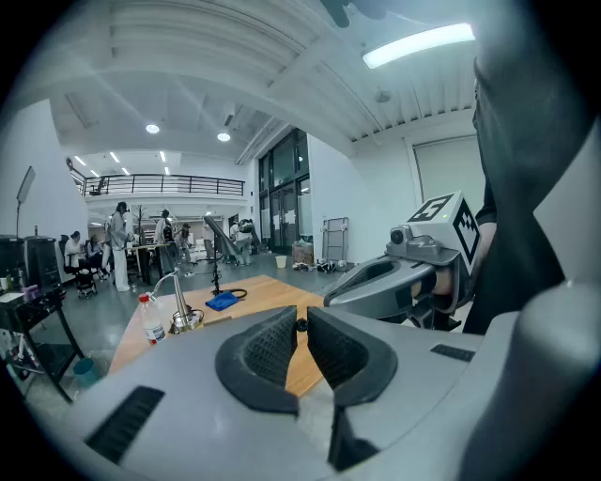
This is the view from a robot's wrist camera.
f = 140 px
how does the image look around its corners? dark, with a rounded fisheye vignette
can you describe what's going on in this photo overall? it's a wide fisheye view of a big indoor workspace, with gripper jaws in the foreground over a wooden table. a person in dark clothes stands close by on the right with another gripper device that has black and white square markers on it. several people are standing or sitting in the background below a railed balcony.
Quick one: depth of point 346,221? Point 346,221 is at a depth of 2.78 metres.
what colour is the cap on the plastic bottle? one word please red
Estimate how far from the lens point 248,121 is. Point 248,121 lies at roughly 3.93 metres from the camera.
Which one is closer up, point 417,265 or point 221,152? When point 417,265 and point 221,152 are compared by distance to the camera, the closer is point 417,265.
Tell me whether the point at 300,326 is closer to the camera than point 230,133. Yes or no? Yes
